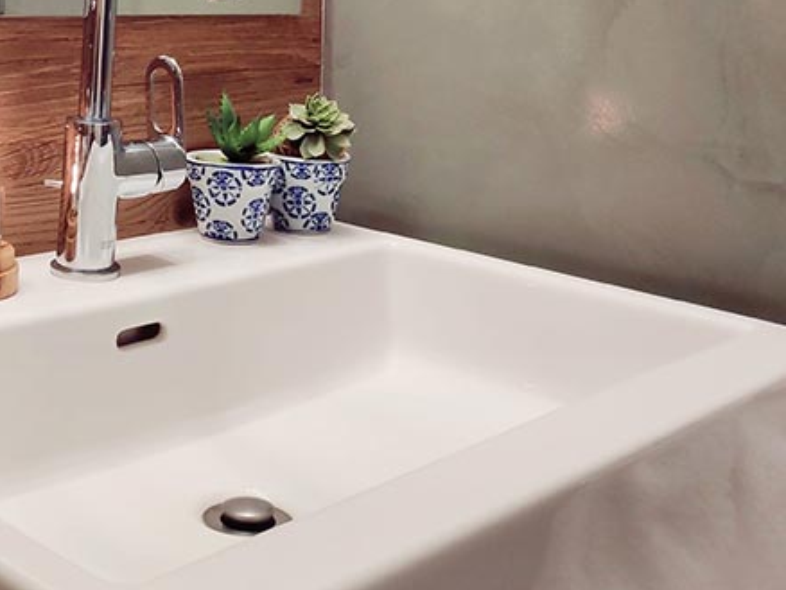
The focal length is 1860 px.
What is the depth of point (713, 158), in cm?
122.2
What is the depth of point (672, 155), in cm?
124.3
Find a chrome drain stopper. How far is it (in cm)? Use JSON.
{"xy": [244, 515], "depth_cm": 108.3}
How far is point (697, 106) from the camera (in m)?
1.230
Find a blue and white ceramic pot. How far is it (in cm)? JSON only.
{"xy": [230, 194], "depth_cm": 131.3}
